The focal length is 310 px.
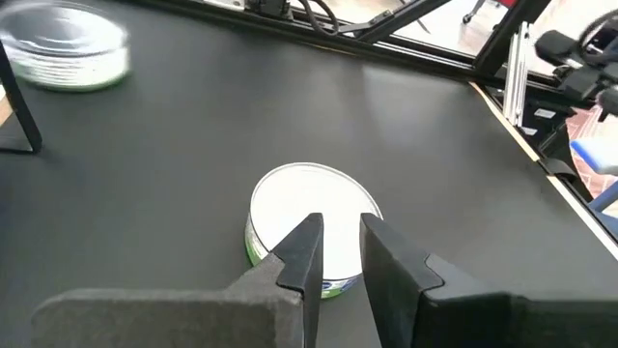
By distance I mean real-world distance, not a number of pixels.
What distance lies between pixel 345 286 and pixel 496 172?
0.263 m

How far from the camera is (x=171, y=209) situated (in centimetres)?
20.2

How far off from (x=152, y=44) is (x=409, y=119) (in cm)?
29.5

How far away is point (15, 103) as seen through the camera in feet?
0.581

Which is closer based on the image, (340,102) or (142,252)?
(142,252)

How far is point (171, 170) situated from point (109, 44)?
0.428 ft

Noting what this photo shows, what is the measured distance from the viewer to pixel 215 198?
217mm

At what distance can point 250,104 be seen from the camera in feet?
0.988

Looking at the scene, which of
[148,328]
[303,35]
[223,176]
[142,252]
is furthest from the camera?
[303,35]

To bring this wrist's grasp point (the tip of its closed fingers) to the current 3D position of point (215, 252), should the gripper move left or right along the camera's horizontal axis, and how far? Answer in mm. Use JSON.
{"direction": "left", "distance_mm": 68}

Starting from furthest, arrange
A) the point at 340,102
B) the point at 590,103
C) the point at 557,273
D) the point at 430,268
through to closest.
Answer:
the point at 590,103 → the point at 340,102 → the point at 557,273 → the point at 430,268

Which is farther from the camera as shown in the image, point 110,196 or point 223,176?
point 223,176

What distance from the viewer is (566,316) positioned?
0.034m

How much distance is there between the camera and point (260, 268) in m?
0.068

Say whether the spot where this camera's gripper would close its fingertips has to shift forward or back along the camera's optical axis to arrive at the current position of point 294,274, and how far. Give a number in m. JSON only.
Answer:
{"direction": "back", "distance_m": 0.044}

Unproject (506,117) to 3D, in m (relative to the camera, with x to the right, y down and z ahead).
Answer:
(0.291, -0.089, 0.464)

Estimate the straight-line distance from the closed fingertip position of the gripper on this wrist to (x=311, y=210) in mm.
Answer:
83

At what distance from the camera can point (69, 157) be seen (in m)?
0.205

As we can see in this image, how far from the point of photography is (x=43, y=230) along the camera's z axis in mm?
170

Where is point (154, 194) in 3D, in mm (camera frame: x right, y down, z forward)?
(-103, 12, 205)

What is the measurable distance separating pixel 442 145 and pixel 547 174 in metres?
0.148

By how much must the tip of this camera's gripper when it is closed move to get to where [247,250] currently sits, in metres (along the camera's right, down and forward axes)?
(-0.049, 0.026, 0.080)

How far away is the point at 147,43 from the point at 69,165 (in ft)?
0.585

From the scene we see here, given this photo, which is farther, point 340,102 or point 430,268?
point 340,102

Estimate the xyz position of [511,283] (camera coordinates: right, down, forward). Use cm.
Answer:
(15.6, 8.4, 24.3)

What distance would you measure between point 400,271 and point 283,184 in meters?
0.139

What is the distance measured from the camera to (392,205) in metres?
0.265
